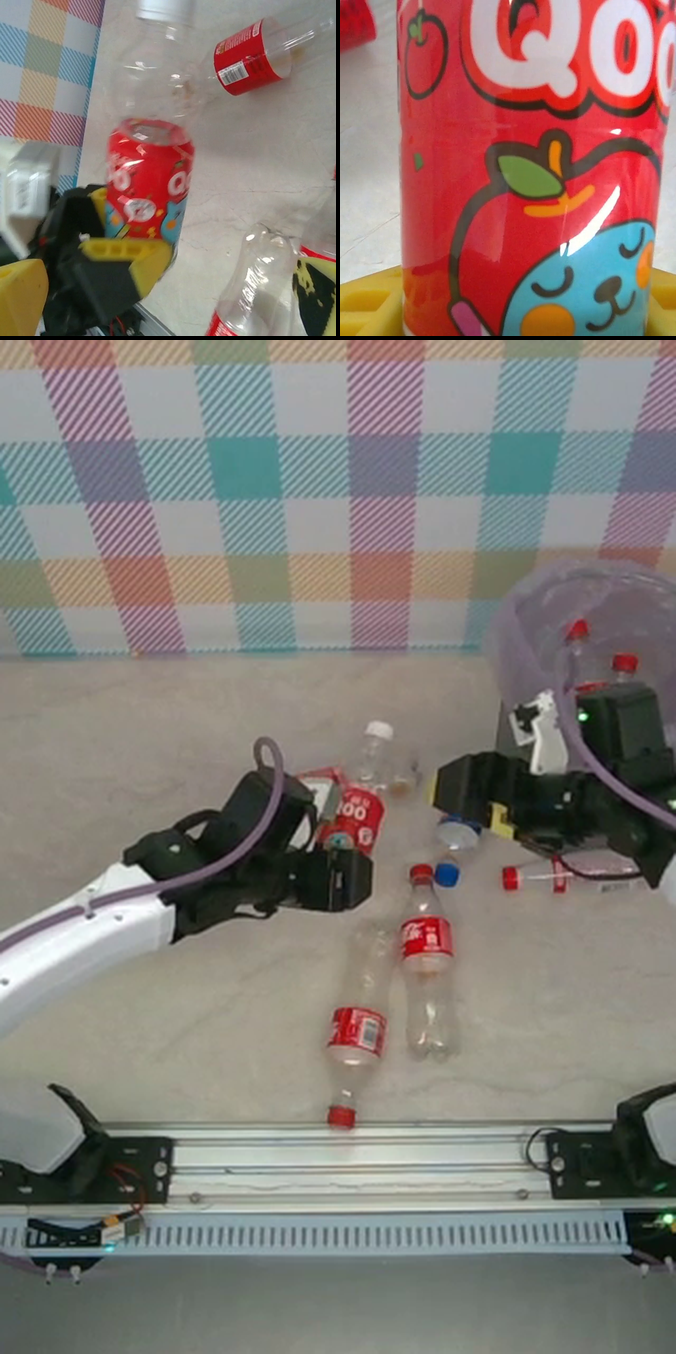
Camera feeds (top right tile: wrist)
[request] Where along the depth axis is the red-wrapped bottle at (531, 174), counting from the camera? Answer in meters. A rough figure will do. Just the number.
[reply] 0.05
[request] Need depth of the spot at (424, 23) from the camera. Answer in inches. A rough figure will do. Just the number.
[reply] 2
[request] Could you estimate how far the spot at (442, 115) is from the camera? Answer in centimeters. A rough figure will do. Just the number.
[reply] 5
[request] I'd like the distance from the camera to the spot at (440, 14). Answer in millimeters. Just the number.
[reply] 49
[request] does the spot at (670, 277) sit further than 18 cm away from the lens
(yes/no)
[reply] no
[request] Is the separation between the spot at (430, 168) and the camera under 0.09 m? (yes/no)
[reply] yes
